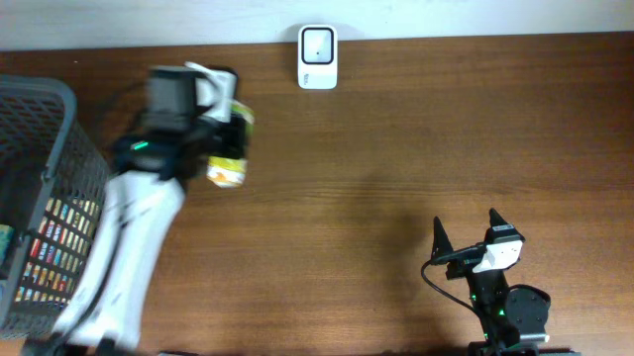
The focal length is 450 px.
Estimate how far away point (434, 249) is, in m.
0.756
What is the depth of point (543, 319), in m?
0.592
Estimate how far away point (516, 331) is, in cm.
59.4
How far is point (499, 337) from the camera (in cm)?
65.3
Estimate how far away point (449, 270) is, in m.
0.736
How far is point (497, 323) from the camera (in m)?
0.636
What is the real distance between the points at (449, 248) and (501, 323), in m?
0.131
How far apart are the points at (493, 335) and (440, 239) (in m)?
0.158
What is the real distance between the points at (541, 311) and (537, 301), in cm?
1.3
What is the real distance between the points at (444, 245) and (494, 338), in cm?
15.2
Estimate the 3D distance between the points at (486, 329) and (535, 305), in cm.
10.0
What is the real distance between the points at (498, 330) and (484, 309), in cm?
3.6
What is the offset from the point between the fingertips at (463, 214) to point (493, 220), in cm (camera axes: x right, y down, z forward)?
5.3, 1.0, 0.0
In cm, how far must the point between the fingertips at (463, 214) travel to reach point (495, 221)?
5.4
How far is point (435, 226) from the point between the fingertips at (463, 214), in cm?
5.4
